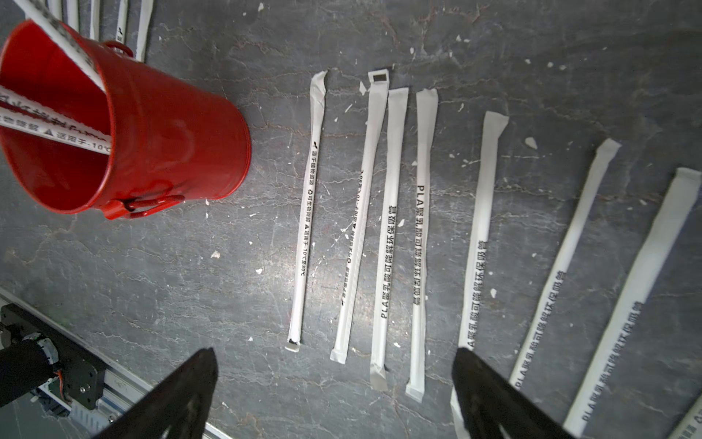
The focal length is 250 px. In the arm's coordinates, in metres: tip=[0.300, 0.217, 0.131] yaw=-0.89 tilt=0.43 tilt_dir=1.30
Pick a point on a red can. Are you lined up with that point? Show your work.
Red can: pixel (178, 156)
Spot straight below the gripper: (376, 267)
Error right in the picture: about -0.121 m
Error up in the picture: about 0.080 m
Picture right, in the arm's axes = (cos(yaw), sin(yaw)) = (cos(-0.89), sin(-0.89)) = (0.629, -0.777)
Picture up, in the arm's axes = (-sin(yaw), cos(yaw)) = (0.777, 0.629)
Move = error right * picture right + error up * picture up = -0.121 * (0.629, -0.777) + 0.080 * (0.777, 0.629) = (-0.014, 0.144) m
Goal = tip + move = (0.300, 0.217) + (-0.014, 0.144) = (0.286, 0.361) m
Distance to move = sqrt((-0.014)^2 + 0.144^2) = 0.145 m
Lined up (within 0.02 m)? 0.145 >= 0.02, so no
